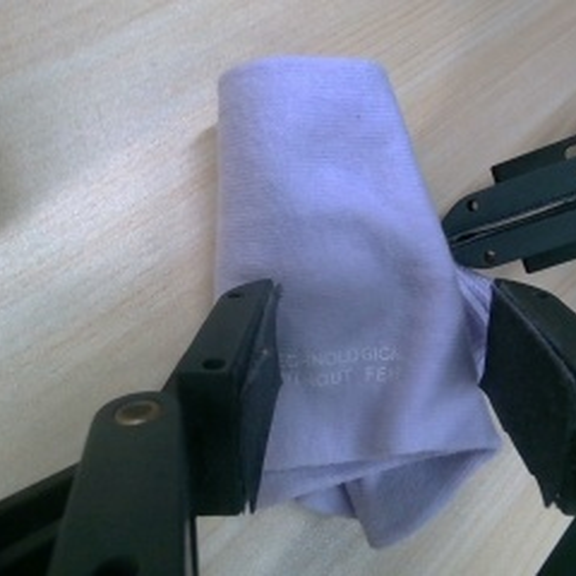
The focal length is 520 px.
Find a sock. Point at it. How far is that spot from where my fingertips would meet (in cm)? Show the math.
Where the fingertips would meet: pixel (376, 322), depth ≈ 11.4 cm
Sock: pixel (339, 277), depth ≈ 9.4 cm
Ahead = object depth - fingertip depth = 9.4 - 11.4 = -2.0 cm
Right of the fingertips ≈ -0.8 cm
Down from the fingertips ≈ -0.9 cm
Distance = √(ahead² + right² + down²) = √((-2.0)² + (-0.8)² + (-0.9)²) = 2.3 cm
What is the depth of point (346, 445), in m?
0.094
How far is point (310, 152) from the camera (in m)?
0.091
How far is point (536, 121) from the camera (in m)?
0.174
